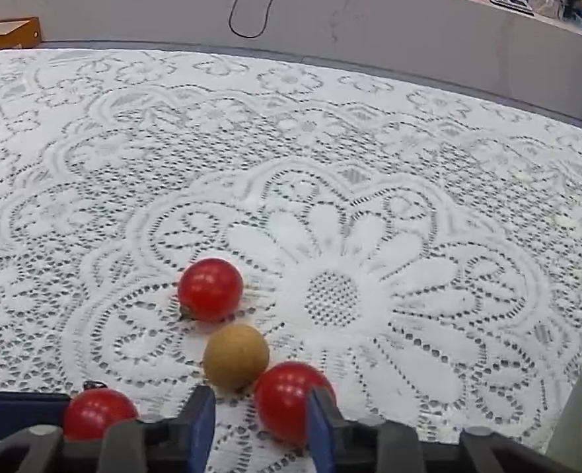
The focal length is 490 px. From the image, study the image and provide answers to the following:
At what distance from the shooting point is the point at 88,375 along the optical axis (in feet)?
0.650

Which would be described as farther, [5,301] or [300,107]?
[300,107]

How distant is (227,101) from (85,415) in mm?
304

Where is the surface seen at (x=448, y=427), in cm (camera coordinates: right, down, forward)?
(6.8, 7.9, 19.2)

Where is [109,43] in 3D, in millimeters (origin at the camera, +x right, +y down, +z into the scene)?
(-669, -742, 1688)

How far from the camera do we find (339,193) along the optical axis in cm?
31.0

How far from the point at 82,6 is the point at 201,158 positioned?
5.562 ft

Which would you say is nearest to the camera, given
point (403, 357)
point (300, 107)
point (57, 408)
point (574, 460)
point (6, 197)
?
point (574, 460)

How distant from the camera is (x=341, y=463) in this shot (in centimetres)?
9.2

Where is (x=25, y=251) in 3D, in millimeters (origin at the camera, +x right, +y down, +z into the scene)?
(-150, 6, 253)

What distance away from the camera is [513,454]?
0.250 feet

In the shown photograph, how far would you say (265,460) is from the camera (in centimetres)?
17.6

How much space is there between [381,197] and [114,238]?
0.165 meters

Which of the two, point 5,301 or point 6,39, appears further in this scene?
point 6,39

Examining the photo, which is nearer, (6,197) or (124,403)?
(124,403)

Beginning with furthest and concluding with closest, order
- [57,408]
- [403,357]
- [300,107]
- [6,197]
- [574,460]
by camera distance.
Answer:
[300,107], [6,197], [403,357], [57,408], [574,460]

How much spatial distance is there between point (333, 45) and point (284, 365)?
1548 millimetres

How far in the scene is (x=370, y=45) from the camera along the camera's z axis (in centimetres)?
153.8

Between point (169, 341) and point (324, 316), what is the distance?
0.074 meters

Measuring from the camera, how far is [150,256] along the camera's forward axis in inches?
10.06

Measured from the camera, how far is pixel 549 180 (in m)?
0.354

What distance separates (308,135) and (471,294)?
0.175m

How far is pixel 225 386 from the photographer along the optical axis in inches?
7.55
